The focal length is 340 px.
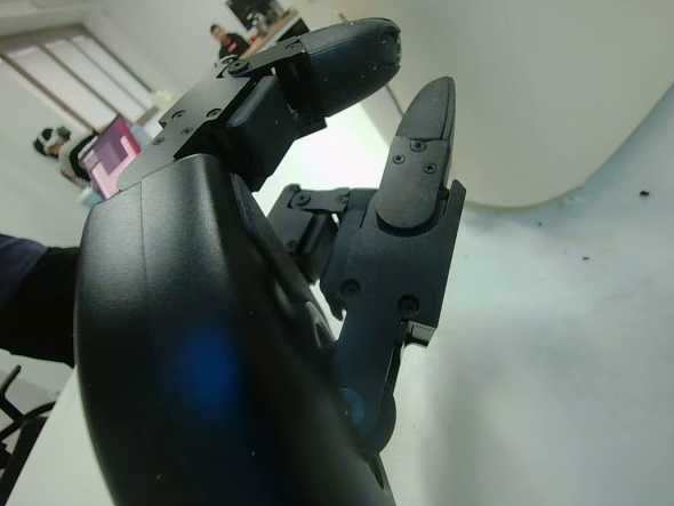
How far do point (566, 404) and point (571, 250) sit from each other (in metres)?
0.06

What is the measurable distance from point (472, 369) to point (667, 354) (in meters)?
0.06

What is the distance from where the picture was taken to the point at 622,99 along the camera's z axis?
0.13 meters

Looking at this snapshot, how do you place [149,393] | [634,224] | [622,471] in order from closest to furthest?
[149,393] → [622,471] → [634,224]

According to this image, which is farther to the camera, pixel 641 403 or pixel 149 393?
pixel 641 403

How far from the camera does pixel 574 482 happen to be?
95 mm

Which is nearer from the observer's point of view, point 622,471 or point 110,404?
point 110,404

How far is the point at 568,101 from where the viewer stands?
12.6 cm

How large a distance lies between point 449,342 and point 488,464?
0.05 m

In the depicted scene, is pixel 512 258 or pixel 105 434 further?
pixel 512 258

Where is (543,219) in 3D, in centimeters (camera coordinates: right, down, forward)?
(9.2, -1.5, 15.1)

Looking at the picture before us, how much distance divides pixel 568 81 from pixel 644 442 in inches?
4.68

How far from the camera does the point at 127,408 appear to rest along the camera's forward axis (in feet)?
0.17

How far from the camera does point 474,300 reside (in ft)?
0.50

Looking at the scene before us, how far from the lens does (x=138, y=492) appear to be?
1.90 inches

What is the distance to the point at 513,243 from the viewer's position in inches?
6.08

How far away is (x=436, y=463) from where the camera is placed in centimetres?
12.4

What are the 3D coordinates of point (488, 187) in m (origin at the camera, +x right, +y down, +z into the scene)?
(0.071, -0.030, 0.157)

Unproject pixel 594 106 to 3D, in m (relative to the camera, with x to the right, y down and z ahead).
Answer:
(0.100, -0.057, 0.129)

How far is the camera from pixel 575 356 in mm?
113

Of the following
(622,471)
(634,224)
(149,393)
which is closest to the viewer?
(149,393)

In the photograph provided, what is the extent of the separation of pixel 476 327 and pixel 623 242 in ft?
0.20
